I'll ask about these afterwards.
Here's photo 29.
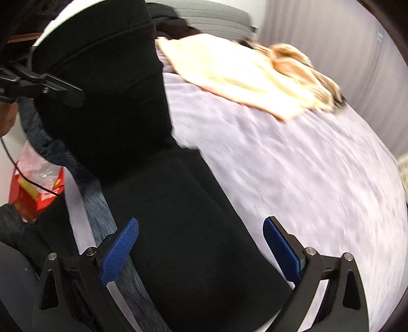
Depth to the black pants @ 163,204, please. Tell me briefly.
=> Roughly 20.6 centimetres.
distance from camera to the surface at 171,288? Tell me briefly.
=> Looks like 14.9 centimetres.
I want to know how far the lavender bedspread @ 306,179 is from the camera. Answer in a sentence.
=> I'd estimate 28.9 centimetres.
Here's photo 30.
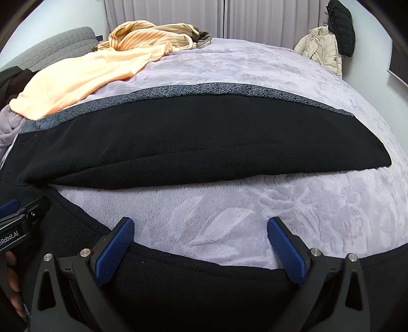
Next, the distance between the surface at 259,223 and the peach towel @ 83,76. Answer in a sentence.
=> That's roughly 64.2 centimetres.
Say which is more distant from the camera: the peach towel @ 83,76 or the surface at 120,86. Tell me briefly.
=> The peach towel @ 83,76, by depth.
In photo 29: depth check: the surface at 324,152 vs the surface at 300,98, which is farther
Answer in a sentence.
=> My answer is the surface at 300,98.
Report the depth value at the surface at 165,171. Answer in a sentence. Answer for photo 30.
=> It's roughly 13.0 centimetres from the lens.
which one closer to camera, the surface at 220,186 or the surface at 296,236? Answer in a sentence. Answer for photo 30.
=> The nearer one is the surface at 296,236.
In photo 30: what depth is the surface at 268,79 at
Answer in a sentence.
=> That's 26.8 centimetres.
